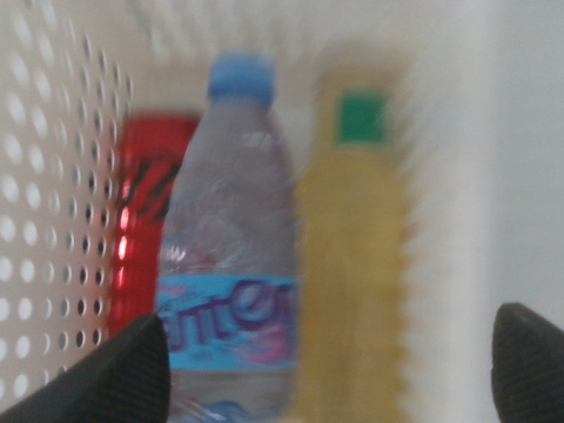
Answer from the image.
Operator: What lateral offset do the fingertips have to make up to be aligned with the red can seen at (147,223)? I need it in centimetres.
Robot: left: 9.2
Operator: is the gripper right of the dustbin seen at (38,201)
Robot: yes
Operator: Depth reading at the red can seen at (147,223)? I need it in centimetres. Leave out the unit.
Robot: 28.7
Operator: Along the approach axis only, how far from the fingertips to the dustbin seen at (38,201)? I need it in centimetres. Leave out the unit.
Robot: 10.8
